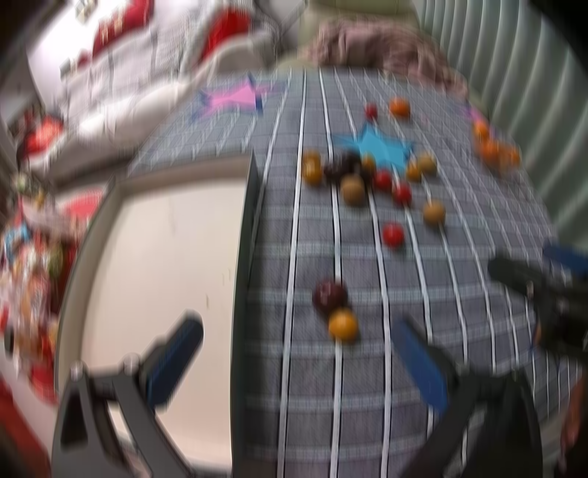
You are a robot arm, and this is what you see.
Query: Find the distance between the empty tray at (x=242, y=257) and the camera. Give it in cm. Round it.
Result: 17cm.
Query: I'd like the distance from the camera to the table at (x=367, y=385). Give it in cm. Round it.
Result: 14cm.
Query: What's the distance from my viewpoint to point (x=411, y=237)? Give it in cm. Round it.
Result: 20cm.
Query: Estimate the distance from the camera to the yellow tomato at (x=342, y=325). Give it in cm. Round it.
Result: 15cm.
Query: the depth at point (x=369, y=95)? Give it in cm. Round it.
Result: 37cm.
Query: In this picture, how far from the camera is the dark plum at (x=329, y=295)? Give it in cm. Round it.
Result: 16cm.
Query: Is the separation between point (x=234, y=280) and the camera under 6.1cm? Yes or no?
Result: No.
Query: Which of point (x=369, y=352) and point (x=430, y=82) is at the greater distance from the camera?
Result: Point (x=430, y=82).
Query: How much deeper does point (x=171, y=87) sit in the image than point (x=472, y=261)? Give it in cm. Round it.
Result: 57cm.
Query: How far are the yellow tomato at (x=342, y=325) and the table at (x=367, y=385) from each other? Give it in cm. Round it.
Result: 5cm.
